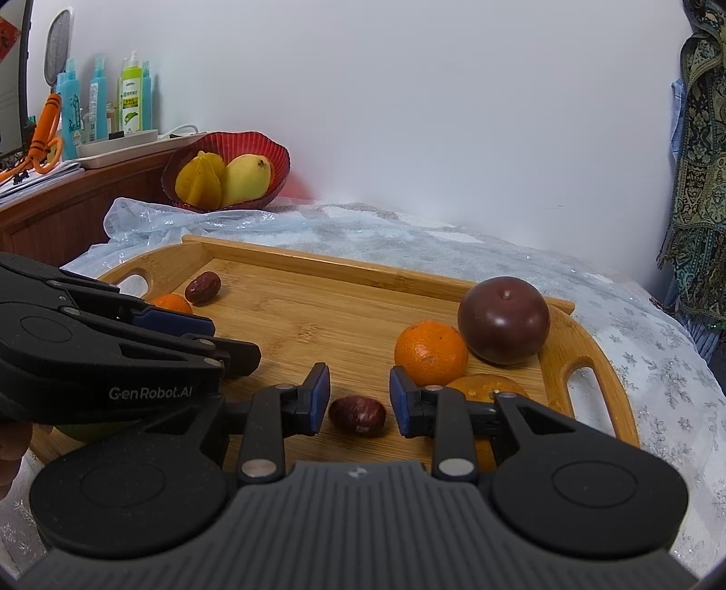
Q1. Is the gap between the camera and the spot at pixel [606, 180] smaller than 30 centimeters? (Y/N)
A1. N

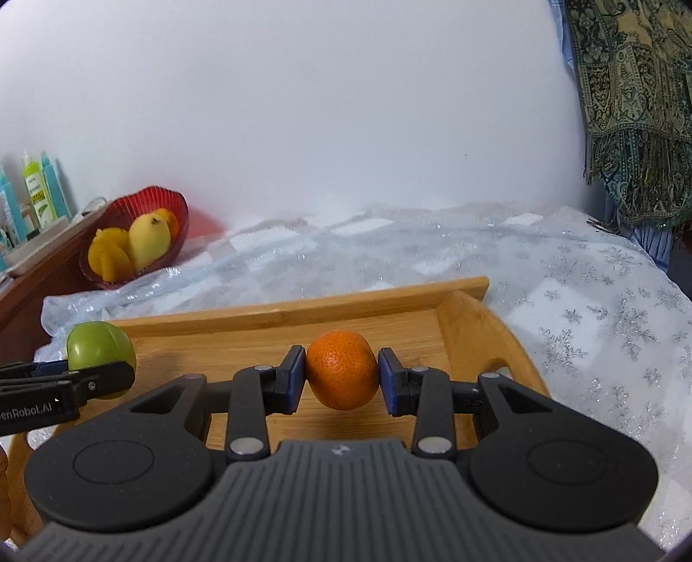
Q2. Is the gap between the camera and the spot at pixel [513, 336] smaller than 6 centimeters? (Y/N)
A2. N

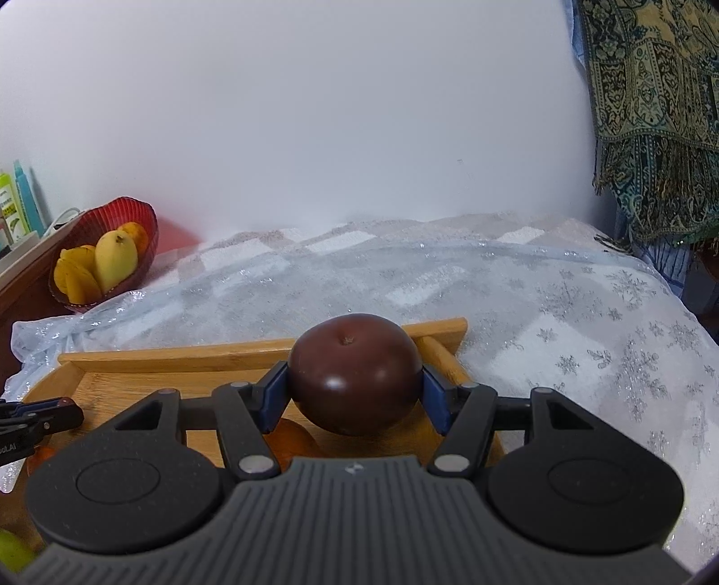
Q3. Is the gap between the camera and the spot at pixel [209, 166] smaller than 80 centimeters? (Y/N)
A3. Y

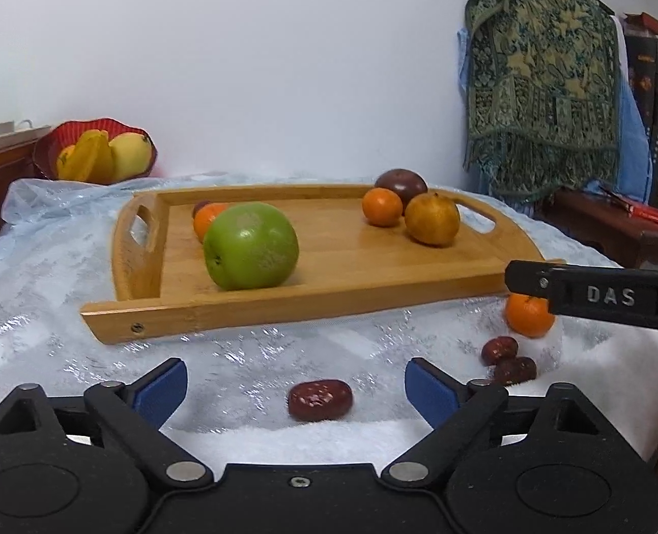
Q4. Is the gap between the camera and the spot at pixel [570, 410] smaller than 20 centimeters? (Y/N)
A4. Y

